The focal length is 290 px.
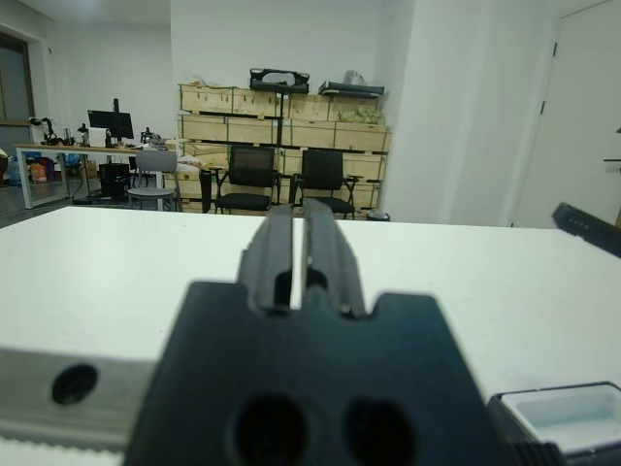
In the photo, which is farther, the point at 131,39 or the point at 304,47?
the point at 131,39

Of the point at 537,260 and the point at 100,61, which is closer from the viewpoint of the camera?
the point at 537,260

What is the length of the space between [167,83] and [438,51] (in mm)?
3643

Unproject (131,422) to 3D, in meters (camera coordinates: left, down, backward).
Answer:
(0.030, 0.035, -0.052)

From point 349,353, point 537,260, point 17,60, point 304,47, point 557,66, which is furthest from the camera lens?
point 17,60

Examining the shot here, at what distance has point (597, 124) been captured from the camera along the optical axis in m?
1.861

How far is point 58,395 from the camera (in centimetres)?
5.4

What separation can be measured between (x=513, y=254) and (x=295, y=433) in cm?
64.7

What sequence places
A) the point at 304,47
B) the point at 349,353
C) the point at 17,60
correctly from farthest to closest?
the point at 17,60 → the point at 304,47 → the point at 349,353

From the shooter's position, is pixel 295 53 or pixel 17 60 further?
pixel 17 60

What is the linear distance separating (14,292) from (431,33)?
295.4cm

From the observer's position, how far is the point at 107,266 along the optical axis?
1.319ft

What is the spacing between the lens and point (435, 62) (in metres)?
2.358

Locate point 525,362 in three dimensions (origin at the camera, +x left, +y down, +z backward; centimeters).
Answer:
(-20.9, 11.6, -25.5)

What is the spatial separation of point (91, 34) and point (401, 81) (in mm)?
4629

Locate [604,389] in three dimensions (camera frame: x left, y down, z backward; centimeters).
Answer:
(-23.0, 11.5, -19.9)

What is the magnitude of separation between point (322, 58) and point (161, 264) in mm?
3191

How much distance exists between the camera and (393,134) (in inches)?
103.98

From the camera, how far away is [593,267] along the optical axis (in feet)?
1.606

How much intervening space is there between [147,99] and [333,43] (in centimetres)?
294.6

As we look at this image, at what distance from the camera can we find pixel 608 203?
5.874 ft

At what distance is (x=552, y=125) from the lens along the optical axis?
7.315ft

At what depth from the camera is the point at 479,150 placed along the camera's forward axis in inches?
98.61
